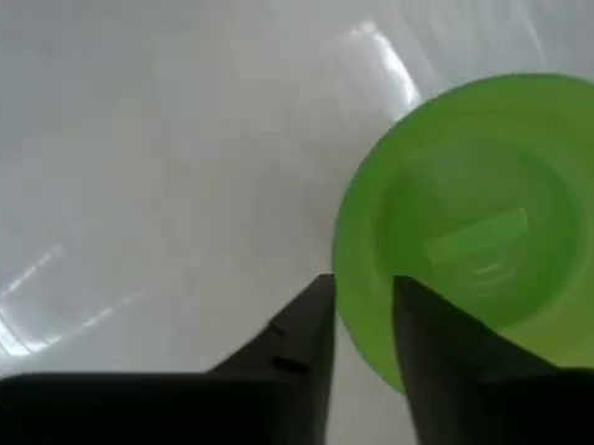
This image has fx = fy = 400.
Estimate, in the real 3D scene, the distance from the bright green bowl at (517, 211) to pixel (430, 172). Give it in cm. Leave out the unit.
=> 4.2
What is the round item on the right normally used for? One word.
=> Holding
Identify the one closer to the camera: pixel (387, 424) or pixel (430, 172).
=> pixel (430, 172)
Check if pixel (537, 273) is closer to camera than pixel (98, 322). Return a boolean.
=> true
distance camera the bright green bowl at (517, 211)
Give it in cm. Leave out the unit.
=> 16.5
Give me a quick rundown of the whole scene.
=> A green bowl sits on a glossy whitish surface at the right, partly cut off by the frame edge. Dark gripper fingers come in from the bottom, with one overlapping the bowl. Bright light reflections show on the surface, and the image is a bit blurry.
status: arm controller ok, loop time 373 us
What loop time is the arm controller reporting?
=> The arm controller reports a loop time of 373 us.
